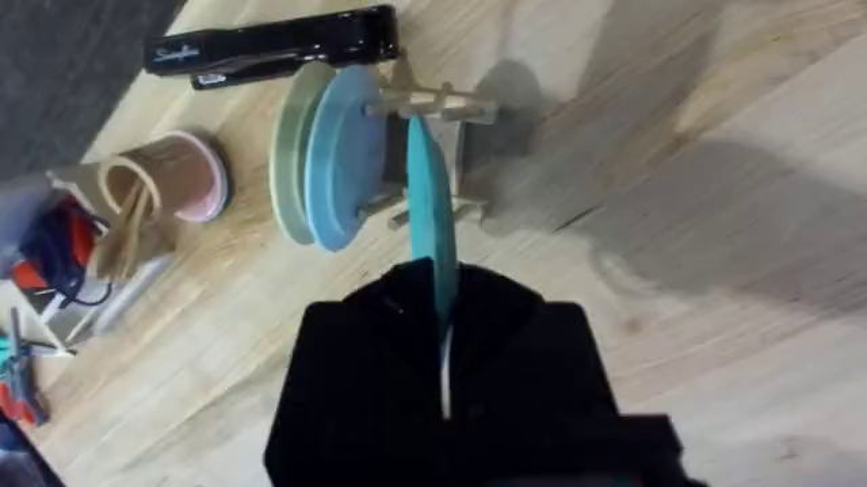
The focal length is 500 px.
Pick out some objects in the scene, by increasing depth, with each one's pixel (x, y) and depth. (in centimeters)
1. pale green plate: [290, 138]; 26.1 cm
2. light blue plate: [346, 148]; 27.6 cm
3. black stapler: [212, 58]; 33.5 cm
4. brown cup: [178, 175]; 39.2 cm

